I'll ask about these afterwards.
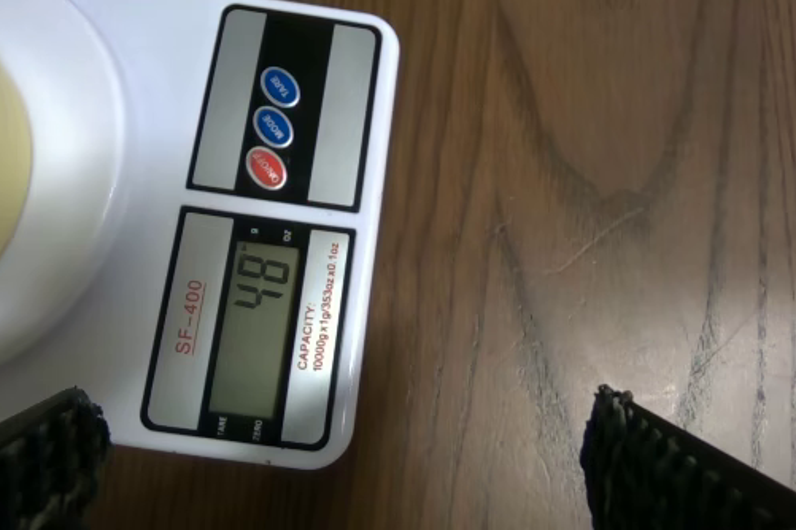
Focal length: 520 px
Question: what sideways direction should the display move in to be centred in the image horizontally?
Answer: right

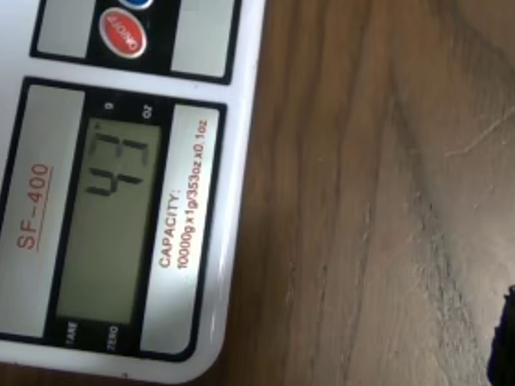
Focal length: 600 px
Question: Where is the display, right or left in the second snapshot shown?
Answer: left

